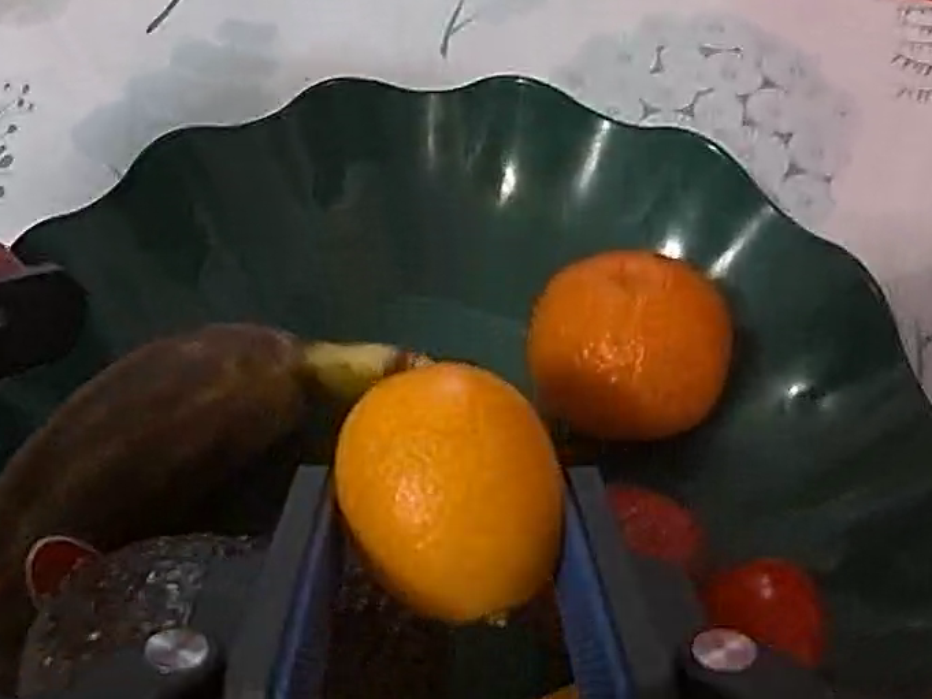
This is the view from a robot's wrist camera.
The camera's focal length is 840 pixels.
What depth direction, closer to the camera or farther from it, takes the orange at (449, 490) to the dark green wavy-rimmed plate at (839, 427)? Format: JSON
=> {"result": "farther"}
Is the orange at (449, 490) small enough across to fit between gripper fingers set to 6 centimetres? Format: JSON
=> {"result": true}
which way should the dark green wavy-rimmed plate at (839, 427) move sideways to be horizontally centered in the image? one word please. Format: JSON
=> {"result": "left"}
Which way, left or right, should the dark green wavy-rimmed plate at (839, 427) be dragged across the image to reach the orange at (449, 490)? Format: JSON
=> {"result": "left"}
